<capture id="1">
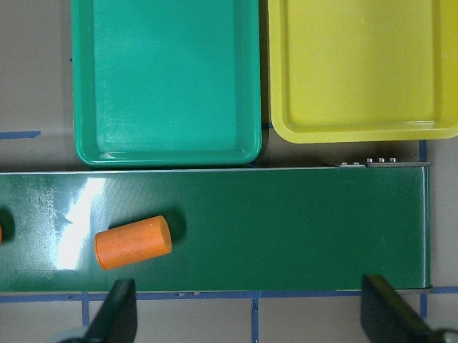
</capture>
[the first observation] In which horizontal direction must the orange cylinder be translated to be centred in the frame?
Right

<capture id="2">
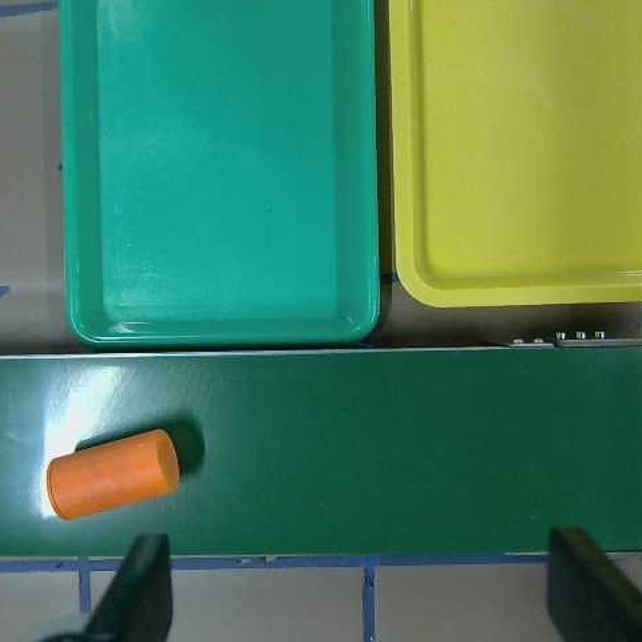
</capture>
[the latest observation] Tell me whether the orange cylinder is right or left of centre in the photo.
Left

